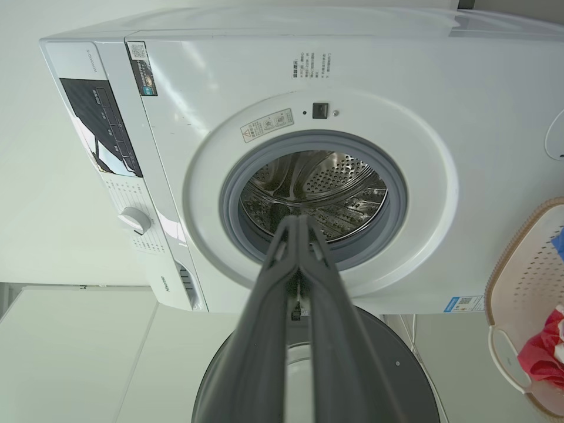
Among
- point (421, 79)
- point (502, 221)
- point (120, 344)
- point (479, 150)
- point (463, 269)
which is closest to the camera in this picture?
point (421, 79)

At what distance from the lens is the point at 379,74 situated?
0.36 m

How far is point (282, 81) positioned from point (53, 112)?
1089 mm

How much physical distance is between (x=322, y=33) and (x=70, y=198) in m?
1.38

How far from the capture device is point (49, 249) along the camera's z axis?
1512 mm

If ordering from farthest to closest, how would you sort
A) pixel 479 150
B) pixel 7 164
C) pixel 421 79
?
pixel 7 164 > pixel 479 150 > pixel 421 79

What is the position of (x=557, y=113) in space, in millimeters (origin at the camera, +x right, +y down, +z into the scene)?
(393, -140, 387)

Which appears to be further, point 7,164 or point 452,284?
point 7,164

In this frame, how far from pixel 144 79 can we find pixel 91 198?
1136mm

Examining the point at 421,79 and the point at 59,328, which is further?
the point at 59,328

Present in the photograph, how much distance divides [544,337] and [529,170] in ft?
0.92

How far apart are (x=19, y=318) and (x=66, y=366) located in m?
0.51

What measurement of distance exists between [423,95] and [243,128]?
9.98 inches

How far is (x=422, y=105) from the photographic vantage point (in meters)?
0.39

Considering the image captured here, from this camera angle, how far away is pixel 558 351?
1.301ft

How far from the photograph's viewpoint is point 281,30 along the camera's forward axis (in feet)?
1.19

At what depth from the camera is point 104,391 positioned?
128.8 centimetres

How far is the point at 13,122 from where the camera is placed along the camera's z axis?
1084 mm

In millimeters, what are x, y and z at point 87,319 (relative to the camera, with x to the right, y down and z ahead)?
(-1040, 577, 1573)

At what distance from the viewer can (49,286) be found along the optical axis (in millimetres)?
1736

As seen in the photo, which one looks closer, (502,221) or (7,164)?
(502,221)

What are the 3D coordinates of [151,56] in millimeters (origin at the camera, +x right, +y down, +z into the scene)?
(-161, -191, 358)

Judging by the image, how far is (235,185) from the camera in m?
0.49
